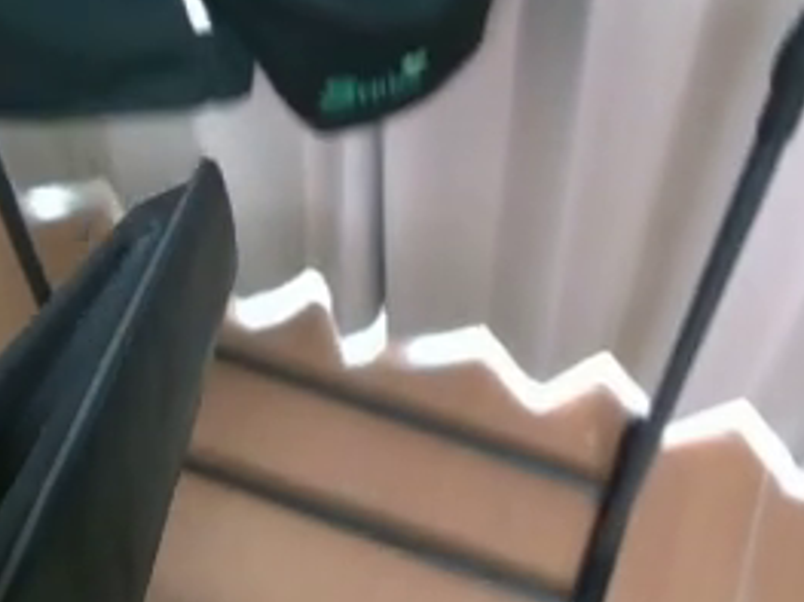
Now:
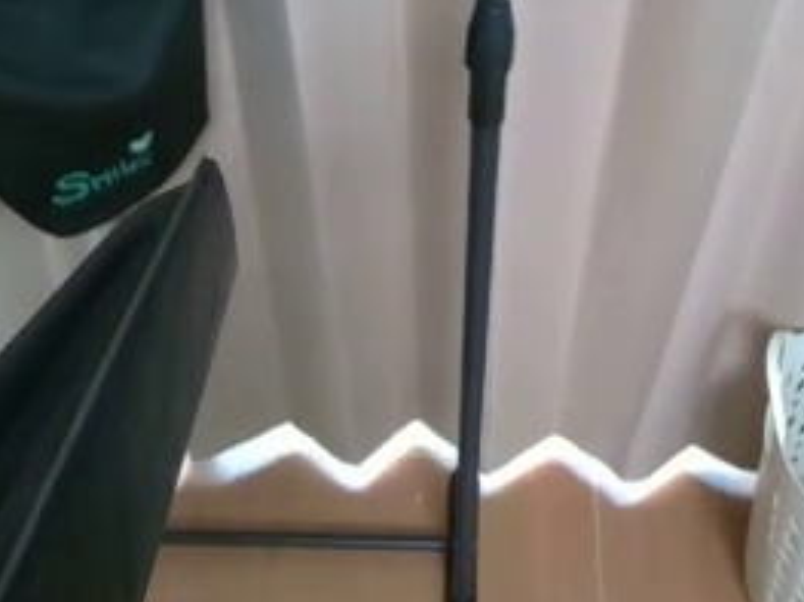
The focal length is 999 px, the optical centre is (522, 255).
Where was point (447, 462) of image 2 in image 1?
[630, 410]
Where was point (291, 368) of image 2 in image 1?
[502, 278]
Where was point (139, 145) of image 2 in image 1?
[411, 58]
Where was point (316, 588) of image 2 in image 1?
[472, 492]
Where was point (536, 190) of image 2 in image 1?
[798, 187]
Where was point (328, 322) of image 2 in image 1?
[550, 253]
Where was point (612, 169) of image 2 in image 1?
out of view
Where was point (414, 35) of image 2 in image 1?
out of view
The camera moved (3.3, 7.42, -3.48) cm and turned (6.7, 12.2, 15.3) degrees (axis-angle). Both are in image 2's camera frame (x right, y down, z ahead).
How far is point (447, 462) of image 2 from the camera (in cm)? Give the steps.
Same point in image 1: (630, 410)
Lens distortion: small
With the camera's turn undone = (630, 410) rotated by (-6.7, -12.2, -15.3) degrees = (473, 524)
Shift in y = 524 − 462 = 62 px
Pixels from centre = 524 − 255 = 269 px
Depth = (focal length × move down − pixels from centre × move ahead) ÷ shift = (999 × 7.42 − 269 × (-3.48)) ÷ 62 = (7412.58 − (-936.12)) ÷ 62 = 8348.7 ÷ 62 = 134.7 cm
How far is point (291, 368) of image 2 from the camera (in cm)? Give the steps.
Same point in image 1: (502, 278)
Lens distortion: small
With the camera's turn undone = (502, 278) rotated by (-6.7, -12.2, -15.3) degrees = (309, 431)
Shift in y = 431 − 368 = 63 px
Pixels from centre = 431 − 255 = 176 px
Depth = (focal length × move down − pixels from centre × move ahead) ÷ shift = (999 × 7.42 − 176 × (-3.48)) ÷ 63 = (7412.58 − (-612.48)) ÷ 63 = 8025.06 ÷ 63 = 127.4 cm
